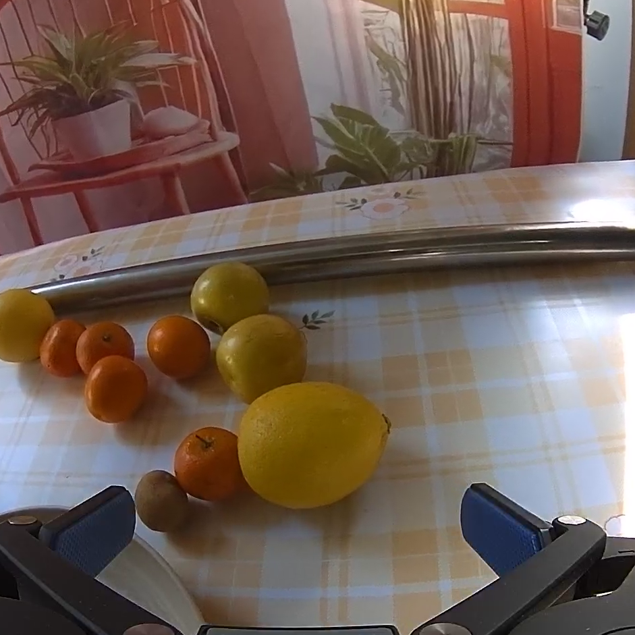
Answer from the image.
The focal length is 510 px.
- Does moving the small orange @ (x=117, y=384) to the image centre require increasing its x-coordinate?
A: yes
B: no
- A
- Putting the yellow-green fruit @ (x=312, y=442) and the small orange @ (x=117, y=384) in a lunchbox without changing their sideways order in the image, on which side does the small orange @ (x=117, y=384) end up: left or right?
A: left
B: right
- A
